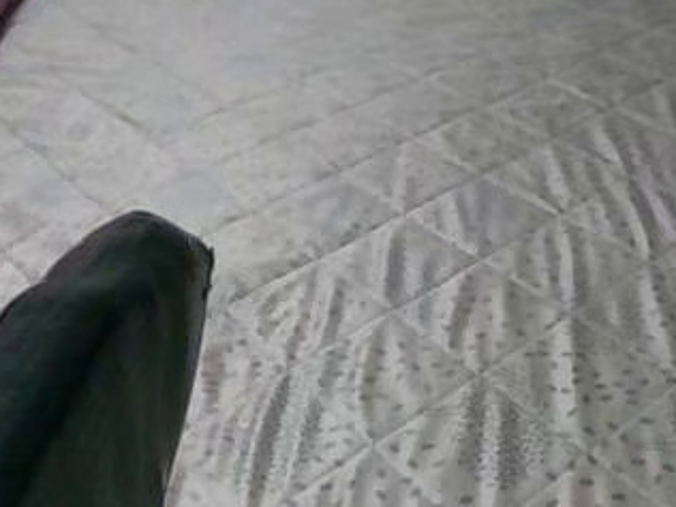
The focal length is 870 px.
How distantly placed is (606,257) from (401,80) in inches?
14.35

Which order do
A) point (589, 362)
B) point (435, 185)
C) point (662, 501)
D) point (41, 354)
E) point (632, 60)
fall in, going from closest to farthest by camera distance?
point (41, 354) < point (662, 501) < point (589, 362) < point (435, 185) < point (632, 60)

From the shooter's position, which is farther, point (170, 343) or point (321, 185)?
point (321, 185)

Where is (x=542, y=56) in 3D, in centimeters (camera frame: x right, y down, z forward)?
(23.5, -22.6, 97.5)

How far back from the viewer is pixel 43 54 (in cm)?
111.4

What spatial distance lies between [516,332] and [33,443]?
600 mm

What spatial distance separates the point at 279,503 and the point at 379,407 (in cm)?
9.5

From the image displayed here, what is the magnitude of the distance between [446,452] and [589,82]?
0.51 metres

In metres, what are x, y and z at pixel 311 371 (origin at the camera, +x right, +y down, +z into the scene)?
(-0.018, 0.084, 0.636)

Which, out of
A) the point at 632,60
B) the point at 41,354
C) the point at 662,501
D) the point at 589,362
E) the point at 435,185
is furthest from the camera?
the point at 632,60

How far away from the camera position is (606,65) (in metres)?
0.94

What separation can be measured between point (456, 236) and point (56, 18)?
73.2cm

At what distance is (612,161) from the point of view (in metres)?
0.80

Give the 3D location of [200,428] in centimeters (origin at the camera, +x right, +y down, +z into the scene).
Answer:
(-9.2, 11.8, 60.6)

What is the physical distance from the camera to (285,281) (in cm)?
71.8

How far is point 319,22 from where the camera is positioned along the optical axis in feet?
3.63

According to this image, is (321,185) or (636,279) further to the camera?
(321,185)

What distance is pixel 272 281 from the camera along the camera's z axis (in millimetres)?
720

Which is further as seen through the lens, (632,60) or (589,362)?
(632,60)

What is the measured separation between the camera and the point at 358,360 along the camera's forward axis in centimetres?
63.7

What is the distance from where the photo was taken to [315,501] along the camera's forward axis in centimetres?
54.9

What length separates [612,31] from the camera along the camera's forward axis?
1005 mm

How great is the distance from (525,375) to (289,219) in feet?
0.90
